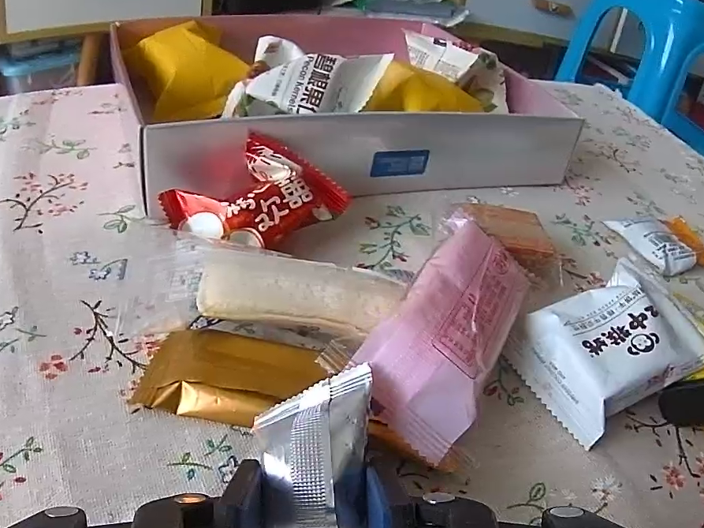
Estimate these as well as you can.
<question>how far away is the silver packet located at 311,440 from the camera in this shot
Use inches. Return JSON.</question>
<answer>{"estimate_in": 5.0}</answer>
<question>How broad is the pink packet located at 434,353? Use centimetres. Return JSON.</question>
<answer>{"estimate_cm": 3.5}</answer>
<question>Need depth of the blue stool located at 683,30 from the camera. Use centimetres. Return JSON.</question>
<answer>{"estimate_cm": 85.1}</answer>
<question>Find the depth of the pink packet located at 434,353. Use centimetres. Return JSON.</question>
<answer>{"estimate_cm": 16.8}</answer>
